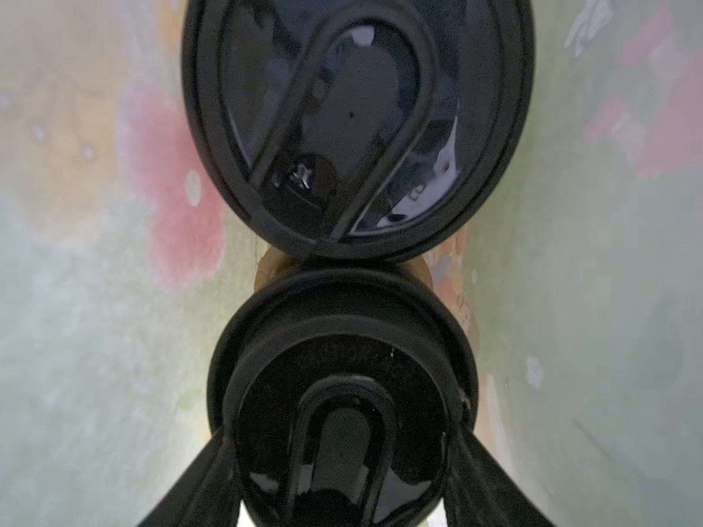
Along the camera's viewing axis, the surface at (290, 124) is 0.069 m out.
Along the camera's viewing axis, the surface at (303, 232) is 0.080 m out.
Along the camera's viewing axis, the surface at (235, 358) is 0.085 m out.
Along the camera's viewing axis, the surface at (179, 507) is 0.062 m out.
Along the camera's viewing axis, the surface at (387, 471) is 0.080 m out.
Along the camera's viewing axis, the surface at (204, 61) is 0.065 m out.
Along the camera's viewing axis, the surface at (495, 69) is 0.066 m out.
